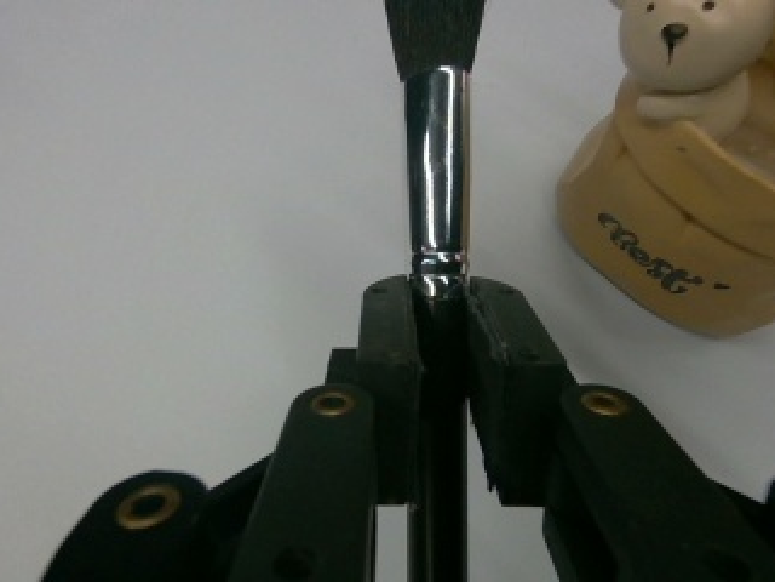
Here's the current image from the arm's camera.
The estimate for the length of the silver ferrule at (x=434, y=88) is 37mm.
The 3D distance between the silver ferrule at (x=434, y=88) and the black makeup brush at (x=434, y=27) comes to 10mm.
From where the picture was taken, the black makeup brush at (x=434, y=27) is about 86mm away.
